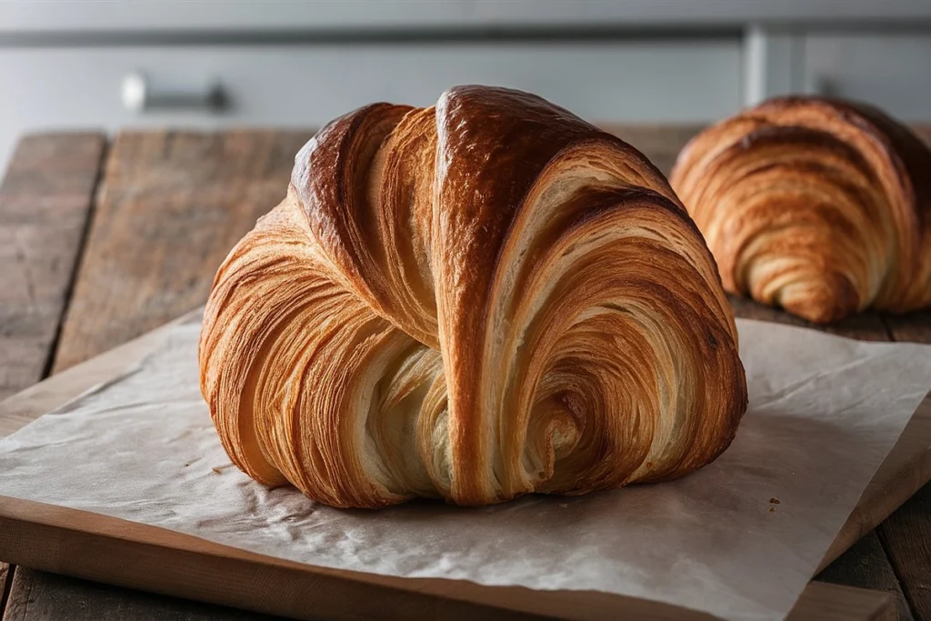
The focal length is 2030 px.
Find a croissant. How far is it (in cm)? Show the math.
Location: (471, 314)
Edge pixels: (203, 325), (728, 306)
Span in pixels = sqrt((728 - 203)^2 + (325 - 306)^2) = 525 px
Real span: about 13.5 cm
Depth = focal length * real span / span in pixels = 2030 * 13.5 / 525 = 52.2 cm
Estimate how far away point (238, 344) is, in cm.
53.2
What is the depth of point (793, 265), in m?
0.66
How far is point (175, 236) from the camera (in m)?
0.74
